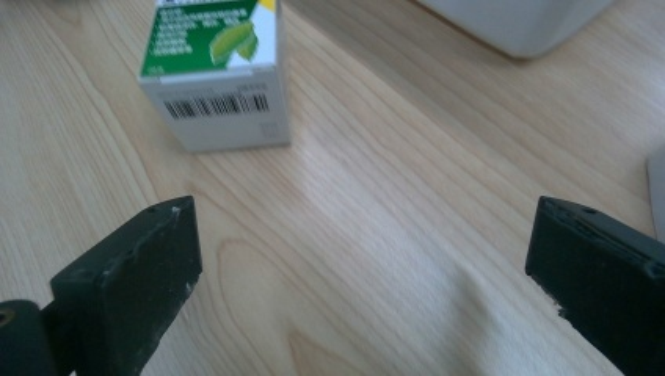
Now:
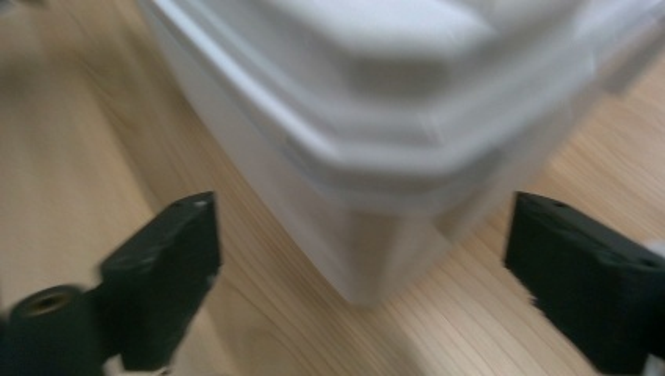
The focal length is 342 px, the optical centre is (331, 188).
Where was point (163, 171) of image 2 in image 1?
[116, 72]
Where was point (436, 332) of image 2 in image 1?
[454, 236]
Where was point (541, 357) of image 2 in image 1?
hidden
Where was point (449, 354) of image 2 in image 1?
[470, 260]
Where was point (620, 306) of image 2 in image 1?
on the gripper
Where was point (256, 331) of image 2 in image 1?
[231, 242]
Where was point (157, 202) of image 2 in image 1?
[109, 106]
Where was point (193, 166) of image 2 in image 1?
hidden
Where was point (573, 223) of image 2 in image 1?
on the gripper
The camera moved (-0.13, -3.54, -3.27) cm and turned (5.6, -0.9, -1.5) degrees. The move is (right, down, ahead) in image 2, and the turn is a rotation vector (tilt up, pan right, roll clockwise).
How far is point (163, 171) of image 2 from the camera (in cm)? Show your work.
In image 1: (116, 72)
Lens distortion: small
With the camera's turn undone = (116, 72) rotated by (-5.6, 0.9, 1.5) degrees = (132, 104)
Parallax in y = 104 − 171 = -67 px
Pixels from centre = 104 − 188 = -84 px
Depth = (focal length × move down − pixels from centre × move ahead) / parallax = (342 × (-3.54) − (-84) × (-3.27)) / (-67) = (-1210.68 − 274.68) / (-67) = -1485.36 / (-67) = 22.2 cm
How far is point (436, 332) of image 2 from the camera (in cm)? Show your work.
In image 1: (454, 236)
Lens distortion: small
With the camera's turn undone = (454, 236) rotated by (-5.6, 0.9, 1.5) degrees = (461, 274)
Parallax in y = 274 − 332 = -58 px
Pixels from centre = 274 − 188 = 86 px
Depth = (focal length × move down − pixels from centre × move ahead) / parallax = (342 × (-3.54) − 86 × (-3.27)) / (-58) = (-1210.68 − (-281.22)) / (-58) = -929.46 / (-58) = 16.0 cm
